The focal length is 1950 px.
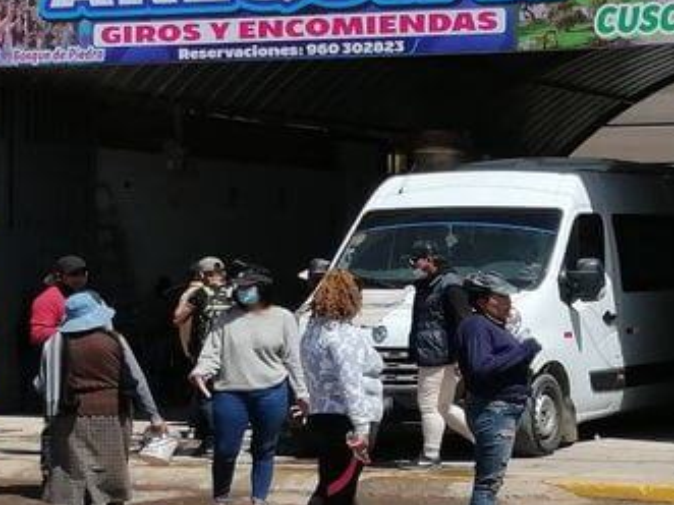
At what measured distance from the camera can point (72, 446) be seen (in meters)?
11.3

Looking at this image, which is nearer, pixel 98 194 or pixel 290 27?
pixel 290 27

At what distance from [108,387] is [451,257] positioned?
591cm

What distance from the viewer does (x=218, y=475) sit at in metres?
12.6

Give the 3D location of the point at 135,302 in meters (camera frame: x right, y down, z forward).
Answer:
(-2.45, 0.61, 23.95)

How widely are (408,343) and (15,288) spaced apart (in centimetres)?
751

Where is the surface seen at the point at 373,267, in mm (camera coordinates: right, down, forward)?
(319, 133, 16968)

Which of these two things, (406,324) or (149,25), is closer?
(406,324)

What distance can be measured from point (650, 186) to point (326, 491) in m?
9.06

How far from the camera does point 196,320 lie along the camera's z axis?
16286 millimetres

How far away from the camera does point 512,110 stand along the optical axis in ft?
83.5

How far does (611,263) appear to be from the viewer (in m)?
17.5

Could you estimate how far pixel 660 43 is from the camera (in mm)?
16554

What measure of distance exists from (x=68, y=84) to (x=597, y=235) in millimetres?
6736

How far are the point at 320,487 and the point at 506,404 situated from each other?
1133 mm

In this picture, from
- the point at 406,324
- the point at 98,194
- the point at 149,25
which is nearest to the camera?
the point at 406,324

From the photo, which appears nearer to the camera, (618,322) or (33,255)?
(618,322)

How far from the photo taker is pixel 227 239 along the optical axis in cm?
2578

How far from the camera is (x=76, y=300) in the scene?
38.1 ft

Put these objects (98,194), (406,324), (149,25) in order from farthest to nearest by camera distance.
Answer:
1. (98,194)
2. (149,25)
3. (406,324)

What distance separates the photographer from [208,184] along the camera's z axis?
25.4 metres

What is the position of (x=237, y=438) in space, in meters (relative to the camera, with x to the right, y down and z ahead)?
(-0.63, 1.17, 12.28)

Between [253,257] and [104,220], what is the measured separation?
338 centimetres
